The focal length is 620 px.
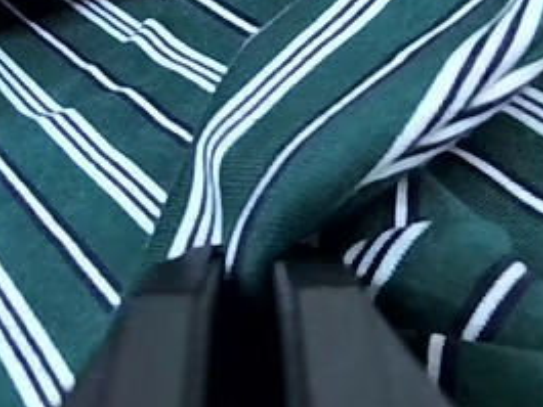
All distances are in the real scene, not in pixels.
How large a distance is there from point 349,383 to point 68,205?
8.6cm

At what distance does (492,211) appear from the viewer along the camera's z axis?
0.109 metres

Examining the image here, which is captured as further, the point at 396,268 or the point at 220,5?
the point at 220,5

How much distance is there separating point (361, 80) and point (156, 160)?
49mm

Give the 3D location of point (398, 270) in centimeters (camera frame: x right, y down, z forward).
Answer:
(1.9, 1.0, 9.4)

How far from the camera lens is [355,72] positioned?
11.6 cm

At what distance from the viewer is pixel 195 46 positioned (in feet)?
0.504

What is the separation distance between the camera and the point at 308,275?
0.087 metres

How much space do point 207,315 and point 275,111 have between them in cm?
4.7

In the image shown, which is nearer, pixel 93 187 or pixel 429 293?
pixel 429 293

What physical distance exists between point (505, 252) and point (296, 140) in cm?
3.8

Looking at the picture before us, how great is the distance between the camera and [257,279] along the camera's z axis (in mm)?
92

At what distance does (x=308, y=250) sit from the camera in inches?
3.79

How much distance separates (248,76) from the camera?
4.76 inches

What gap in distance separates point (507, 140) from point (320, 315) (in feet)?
0.202

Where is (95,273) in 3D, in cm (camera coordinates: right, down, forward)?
(-3.4, 1.3, 11.9)

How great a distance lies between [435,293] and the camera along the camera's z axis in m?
0.091

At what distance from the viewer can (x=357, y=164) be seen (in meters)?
0.100

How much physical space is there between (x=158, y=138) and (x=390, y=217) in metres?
0.061

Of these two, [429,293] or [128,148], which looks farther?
[128,148]

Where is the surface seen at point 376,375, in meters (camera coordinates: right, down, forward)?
(0.012, 0.019, 0.070)

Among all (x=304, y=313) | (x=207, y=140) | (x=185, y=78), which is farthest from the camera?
(x=185, y=78)

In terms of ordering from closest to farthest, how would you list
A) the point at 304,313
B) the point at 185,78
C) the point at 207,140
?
the point at 304,313 < the point at 207,140 < the point at 185,78
